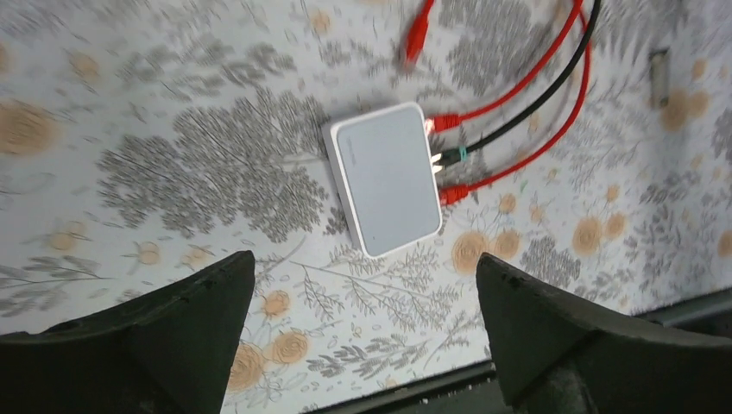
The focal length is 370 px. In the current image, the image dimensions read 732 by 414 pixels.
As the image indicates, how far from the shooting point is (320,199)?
0.911ft

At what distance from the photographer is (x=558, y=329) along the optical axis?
8.4 cm

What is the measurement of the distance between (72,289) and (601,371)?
0.281 m

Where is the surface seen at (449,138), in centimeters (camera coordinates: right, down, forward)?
(6.8, -6.0, 30.8)

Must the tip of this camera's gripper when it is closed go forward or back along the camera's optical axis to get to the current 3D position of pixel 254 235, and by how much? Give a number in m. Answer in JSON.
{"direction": "forward", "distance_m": 0.115}

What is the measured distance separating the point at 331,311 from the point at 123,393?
0.232 meters

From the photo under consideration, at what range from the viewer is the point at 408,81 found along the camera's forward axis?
286 millimetres

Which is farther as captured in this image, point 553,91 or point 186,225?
point 553,91

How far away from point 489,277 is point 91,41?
250mm

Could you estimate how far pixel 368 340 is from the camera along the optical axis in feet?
1.028

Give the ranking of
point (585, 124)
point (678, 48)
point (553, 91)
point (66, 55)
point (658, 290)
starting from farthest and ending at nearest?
point (658, 290) > point (678, 48) > point (585, 124) > point (553, 91) > point (66, 55)

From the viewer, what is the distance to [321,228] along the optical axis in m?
0.282

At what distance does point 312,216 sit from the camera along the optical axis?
0.910 ft

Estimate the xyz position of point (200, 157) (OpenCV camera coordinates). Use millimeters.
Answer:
(-110, -35, 244)

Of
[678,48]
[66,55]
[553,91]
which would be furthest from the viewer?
[678,48]

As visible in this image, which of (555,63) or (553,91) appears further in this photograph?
(555,63)

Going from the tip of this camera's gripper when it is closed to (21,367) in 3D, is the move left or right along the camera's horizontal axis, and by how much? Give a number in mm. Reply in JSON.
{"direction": "left", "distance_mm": 45}

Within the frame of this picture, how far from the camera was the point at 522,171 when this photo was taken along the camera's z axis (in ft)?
1.119

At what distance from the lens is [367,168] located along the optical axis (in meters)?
0.263

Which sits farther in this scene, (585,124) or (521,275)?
(585,124)

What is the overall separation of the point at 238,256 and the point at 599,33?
386 mm

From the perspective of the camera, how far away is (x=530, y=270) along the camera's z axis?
1.203 feet

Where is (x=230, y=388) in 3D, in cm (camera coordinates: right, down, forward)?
(-10.4, 13.4, 27.8)

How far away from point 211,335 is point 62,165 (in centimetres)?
18.6

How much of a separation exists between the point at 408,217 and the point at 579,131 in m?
0.207

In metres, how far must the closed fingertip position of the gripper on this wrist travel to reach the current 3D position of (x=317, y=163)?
0.138

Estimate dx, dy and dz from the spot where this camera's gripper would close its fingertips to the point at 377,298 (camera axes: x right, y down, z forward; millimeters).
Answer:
(10, 55, 160)
